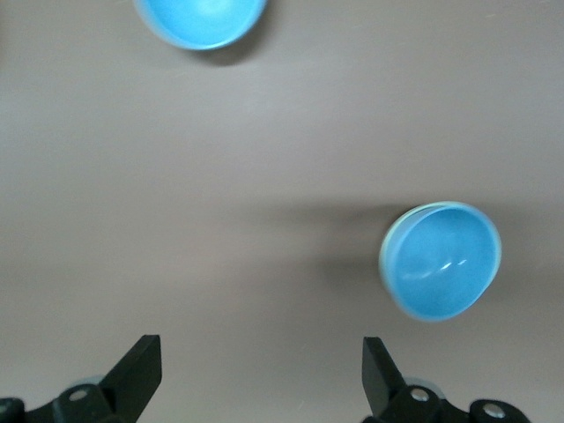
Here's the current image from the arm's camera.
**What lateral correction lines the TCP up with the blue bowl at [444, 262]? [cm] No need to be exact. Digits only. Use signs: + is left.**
-21

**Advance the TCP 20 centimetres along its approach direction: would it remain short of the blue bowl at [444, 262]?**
yes

